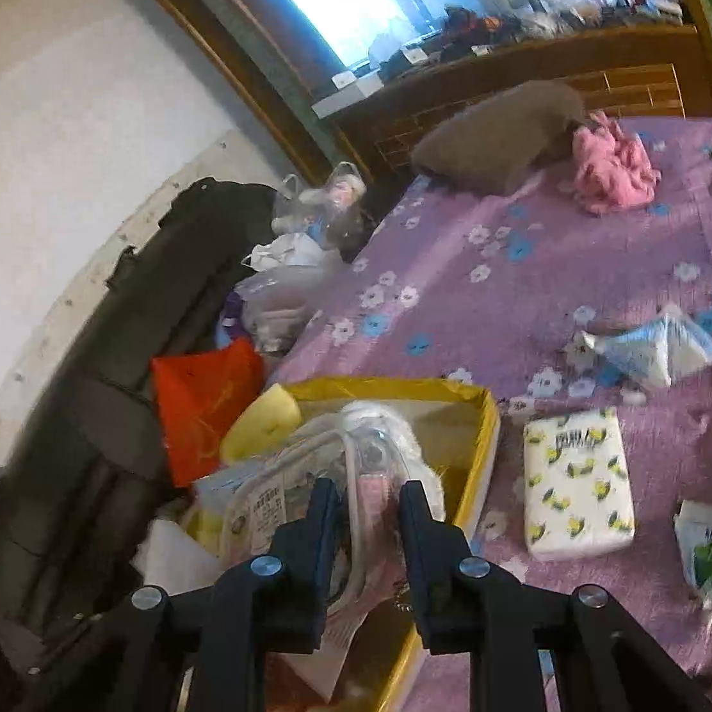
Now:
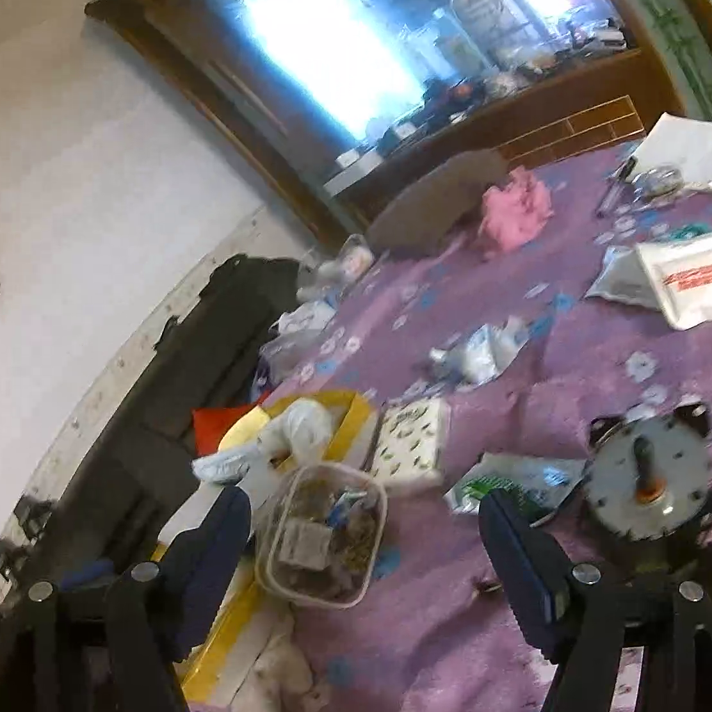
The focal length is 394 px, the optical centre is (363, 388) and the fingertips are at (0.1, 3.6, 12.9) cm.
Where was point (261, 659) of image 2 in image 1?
out of view
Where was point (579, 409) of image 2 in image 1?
out of view
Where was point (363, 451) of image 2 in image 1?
[488, 479]
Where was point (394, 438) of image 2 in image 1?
[561, 475]
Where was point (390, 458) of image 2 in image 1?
[565, 508]
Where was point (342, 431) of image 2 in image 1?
[481, 456]
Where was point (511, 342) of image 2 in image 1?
[697, 345]
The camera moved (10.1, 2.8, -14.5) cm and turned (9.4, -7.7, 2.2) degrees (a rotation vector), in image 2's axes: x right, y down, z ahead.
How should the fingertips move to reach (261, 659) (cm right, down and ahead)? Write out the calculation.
In image 1: out of view, so can't triangulate
Depth ≈ 22.9 cm
Right of the camera ≈ -7.4 cm
Down from the camera ≈ 19.7 cm
Offset = (right, down, depth) − fingertips = (-7.4, 19.7, 22.9) − (0.1, 3.6, 12.9) = (-7.5, 16.1, 10.0) cm
Would closing now pinch that exact spot? no
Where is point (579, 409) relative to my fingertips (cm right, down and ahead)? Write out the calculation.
In image 1: out of view, so can't triangulate
Depth ≈ 22.6 cm
Right of the camera ≈ 13.9 cm
Down from the camera ≈ 1.4 cm
Offset = (right, down, depth) − fingertips = (13.9, 1.4, 22.6) − (0.1, 3.6, 12.9) = (13.8, -2.2, 9.7) cm
Would closing now pinch that exact spot? no
